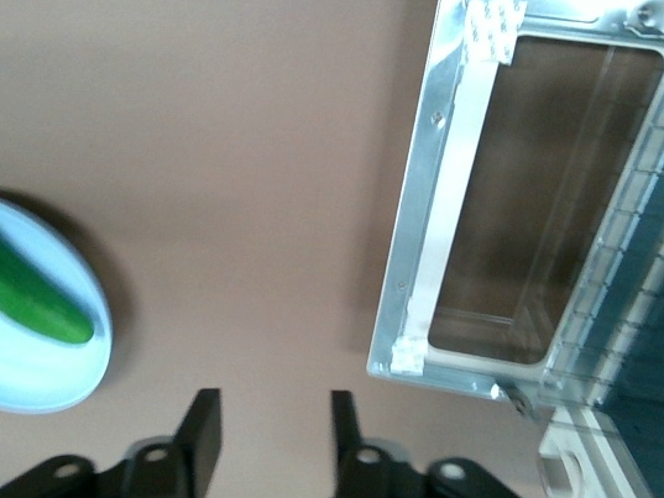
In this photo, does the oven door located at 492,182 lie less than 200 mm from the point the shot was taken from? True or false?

false

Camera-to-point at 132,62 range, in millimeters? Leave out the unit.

323

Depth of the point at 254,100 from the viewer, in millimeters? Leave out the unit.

329

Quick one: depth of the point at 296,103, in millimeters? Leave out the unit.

328

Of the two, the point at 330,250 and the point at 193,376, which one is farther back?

point at 193,376

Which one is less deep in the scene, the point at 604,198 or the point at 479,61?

point at 479,61

